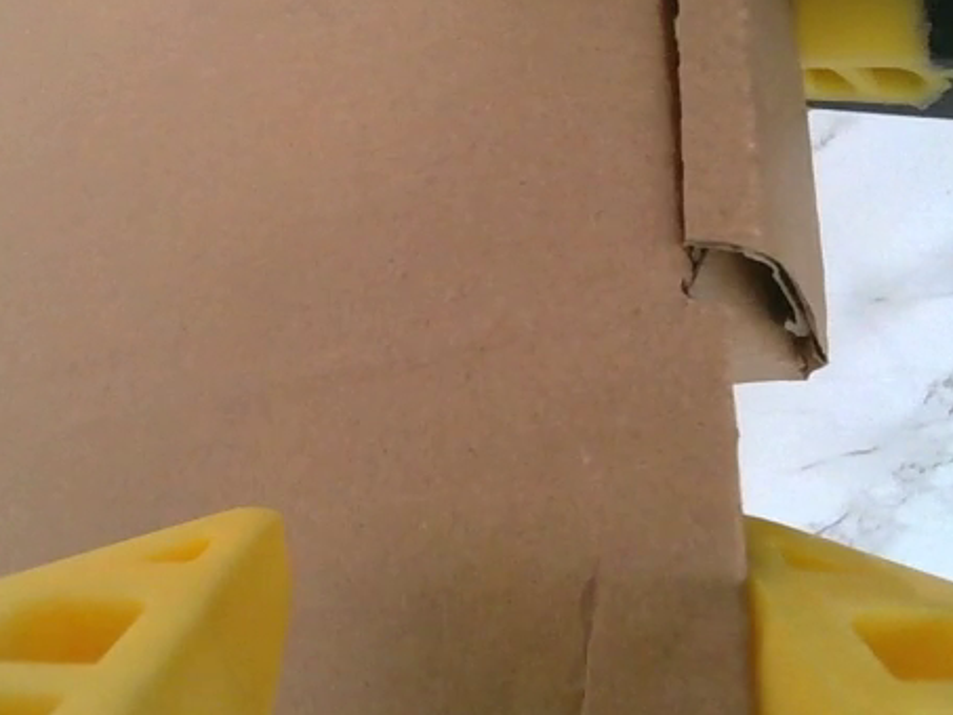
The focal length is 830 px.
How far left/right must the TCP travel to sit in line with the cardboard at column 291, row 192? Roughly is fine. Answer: It's 3 cm left.
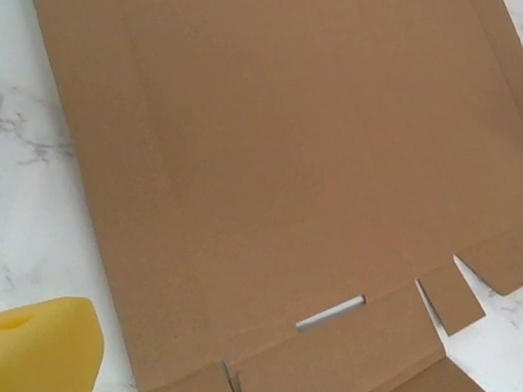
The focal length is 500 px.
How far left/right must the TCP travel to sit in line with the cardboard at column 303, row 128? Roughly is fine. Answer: It's 3 cm left.
